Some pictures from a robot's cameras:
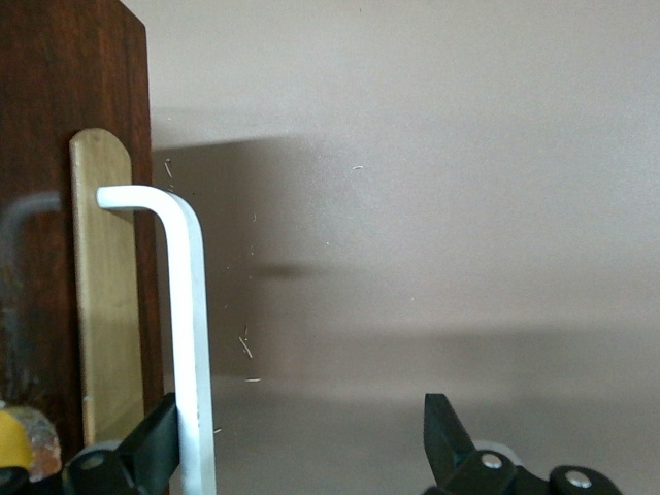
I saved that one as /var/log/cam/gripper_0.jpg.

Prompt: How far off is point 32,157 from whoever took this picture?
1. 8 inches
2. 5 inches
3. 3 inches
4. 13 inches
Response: 2.

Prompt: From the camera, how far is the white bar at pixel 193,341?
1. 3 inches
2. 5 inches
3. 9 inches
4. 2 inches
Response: 2.

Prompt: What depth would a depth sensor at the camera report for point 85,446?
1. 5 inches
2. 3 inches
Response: 1.

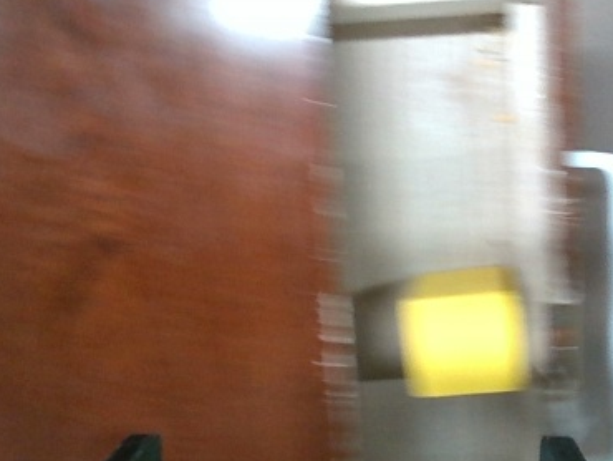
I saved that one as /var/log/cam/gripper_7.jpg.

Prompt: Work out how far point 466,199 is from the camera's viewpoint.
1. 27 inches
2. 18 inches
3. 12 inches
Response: 3.

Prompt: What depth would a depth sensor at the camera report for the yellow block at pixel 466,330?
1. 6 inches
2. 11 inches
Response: 2.

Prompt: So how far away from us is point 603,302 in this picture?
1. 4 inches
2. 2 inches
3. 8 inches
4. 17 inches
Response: 4.

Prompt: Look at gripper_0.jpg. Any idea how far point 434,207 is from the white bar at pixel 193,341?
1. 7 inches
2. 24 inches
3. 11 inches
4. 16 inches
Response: 1.

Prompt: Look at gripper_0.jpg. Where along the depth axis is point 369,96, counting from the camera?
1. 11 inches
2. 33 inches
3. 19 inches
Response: 1.

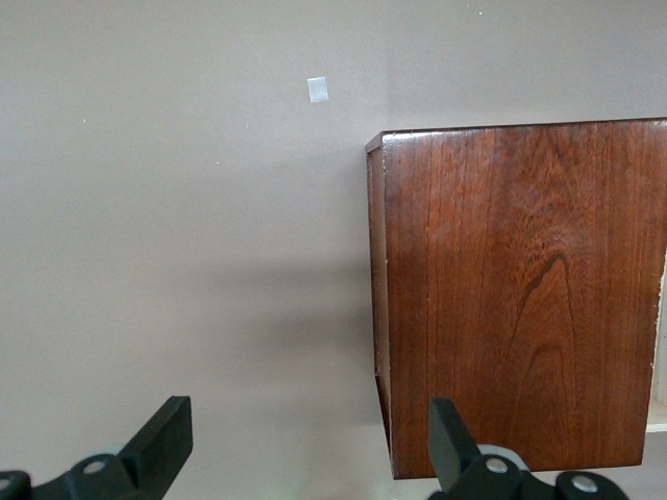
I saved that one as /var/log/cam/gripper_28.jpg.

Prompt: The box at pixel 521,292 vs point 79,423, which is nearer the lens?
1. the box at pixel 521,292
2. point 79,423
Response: 1.

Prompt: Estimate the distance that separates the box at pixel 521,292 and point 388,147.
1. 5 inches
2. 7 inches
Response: 2.

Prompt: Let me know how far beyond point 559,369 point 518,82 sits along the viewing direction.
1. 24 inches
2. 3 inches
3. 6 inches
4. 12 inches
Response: 3.

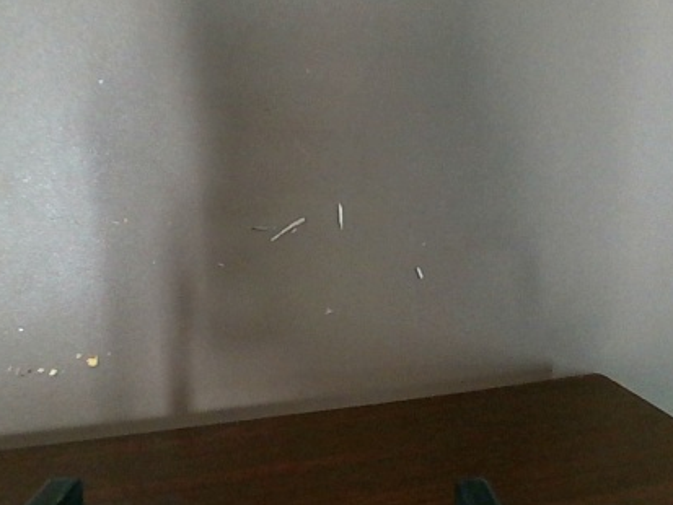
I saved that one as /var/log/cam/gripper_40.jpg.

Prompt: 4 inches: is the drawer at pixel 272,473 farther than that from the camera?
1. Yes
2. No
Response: 1.

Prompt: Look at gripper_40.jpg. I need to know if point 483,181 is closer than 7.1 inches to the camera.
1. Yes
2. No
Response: 2.

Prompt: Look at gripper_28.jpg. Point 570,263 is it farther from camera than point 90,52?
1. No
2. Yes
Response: 1.

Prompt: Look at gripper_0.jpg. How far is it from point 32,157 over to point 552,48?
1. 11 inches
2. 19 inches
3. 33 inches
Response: 1.

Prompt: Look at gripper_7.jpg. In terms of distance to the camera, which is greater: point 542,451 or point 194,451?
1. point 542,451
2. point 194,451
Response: 2.

